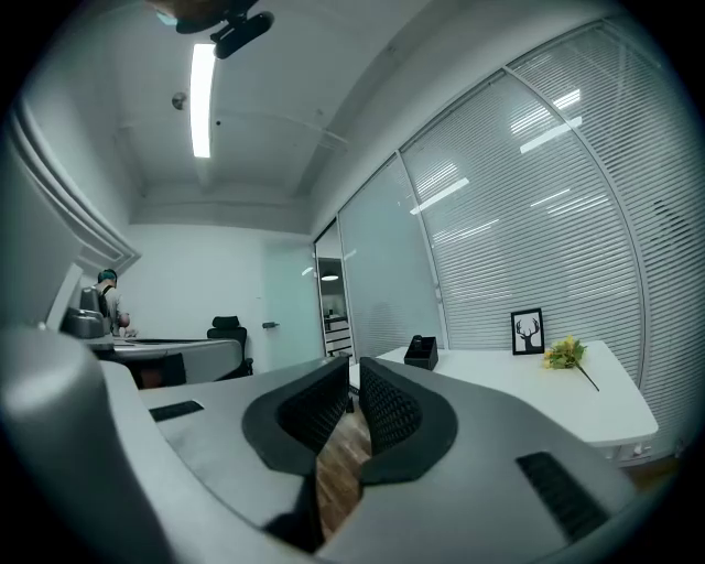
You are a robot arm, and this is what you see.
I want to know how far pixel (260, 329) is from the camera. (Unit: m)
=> 2.157
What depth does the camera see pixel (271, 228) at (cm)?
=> 256.9
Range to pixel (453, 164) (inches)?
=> 34.3
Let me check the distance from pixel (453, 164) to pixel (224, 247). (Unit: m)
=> 2.899
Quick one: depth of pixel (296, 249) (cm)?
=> 273.5
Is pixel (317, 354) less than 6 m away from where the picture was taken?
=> Yes
